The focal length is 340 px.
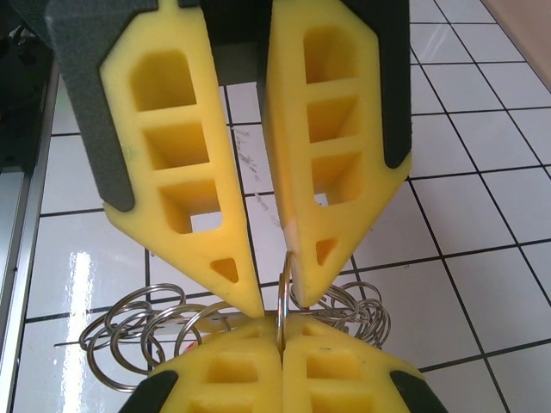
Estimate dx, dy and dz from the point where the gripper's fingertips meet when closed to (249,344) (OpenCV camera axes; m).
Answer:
(-0.008, -0.005, -0.019)

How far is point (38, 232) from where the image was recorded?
1.045 ft

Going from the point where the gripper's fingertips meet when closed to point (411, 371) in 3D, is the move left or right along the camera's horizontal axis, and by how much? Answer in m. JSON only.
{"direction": "right", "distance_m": 0.023}

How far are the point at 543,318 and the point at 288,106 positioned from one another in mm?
410

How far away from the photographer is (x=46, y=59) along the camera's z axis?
0.41m

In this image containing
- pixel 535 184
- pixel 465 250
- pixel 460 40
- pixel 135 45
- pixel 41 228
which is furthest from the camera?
pixel 460 40

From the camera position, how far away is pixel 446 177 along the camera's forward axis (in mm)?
416

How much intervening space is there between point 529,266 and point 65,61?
45.5cm

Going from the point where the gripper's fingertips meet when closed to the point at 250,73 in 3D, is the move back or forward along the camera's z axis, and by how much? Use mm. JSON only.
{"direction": "forward", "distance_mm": 20}

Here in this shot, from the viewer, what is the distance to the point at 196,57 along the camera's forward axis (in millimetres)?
63

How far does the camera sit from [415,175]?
0.41 meters

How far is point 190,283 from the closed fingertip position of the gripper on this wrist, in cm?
23.9

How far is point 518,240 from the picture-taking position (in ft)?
1.27

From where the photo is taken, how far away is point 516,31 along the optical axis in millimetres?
606

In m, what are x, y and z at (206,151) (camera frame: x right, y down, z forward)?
(-0.015, -0.013, 0.076)

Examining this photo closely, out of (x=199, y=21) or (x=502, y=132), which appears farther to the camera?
(x=502, y=132)

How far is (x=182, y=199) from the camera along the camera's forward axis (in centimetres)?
7.5

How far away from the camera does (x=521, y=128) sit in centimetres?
47.7

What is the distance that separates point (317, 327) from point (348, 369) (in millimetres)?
13

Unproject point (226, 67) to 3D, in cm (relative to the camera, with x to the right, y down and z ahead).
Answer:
(-1.5, -4.5, 10.7)

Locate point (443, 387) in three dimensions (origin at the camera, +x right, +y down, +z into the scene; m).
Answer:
(0.151, 0.159, 0.301)

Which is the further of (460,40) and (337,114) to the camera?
(460,40)

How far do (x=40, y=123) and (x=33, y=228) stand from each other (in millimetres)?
128

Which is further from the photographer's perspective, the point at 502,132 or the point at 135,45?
the point at 502,132

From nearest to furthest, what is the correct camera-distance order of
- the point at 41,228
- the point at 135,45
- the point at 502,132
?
1. the point at 135,45
2. the point at 41,228
3. the point at 502,132

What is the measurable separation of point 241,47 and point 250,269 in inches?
2.62

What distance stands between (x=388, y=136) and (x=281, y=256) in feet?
0.91
